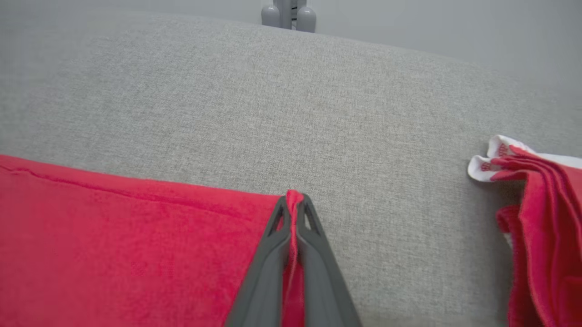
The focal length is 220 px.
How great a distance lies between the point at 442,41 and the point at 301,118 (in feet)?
1.49

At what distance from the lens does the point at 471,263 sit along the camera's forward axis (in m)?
0.12

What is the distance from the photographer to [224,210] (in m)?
0.13

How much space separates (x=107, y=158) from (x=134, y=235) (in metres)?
0.06

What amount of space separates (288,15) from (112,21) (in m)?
0.35

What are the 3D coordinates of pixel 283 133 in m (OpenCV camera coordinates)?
(-0.005, -0.034, 0.157)

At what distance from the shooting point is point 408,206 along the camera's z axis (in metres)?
0.14

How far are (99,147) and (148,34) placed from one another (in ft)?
0.45

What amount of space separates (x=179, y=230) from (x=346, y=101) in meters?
0.15

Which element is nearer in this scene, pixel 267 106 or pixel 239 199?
pixel 239 199

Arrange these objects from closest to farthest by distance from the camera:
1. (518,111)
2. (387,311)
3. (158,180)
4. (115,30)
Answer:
(387,311)
(158,180)
(518,111)
(115,30)

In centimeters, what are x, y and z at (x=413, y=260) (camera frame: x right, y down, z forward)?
(6.8, 4.4, 12.4)

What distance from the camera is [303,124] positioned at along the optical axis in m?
0.16

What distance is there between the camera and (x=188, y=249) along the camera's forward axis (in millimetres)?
116

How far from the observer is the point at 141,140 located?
150mm

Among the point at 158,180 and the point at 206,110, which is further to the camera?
the point at 206,110

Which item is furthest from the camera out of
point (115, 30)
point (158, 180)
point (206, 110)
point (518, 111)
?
point (115, 30)

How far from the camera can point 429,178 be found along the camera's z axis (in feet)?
0.48

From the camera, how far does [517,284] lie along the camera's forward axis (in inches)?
4.22

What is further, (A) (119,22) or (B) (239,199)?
(A) (119,22)

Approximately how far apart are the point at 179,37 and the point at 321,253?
0.790 feet

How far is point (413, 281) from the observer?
11.9 cm

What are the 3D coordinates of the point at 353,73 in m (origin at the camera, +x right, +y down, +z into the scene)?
(0.056, -0.095, 0.195)
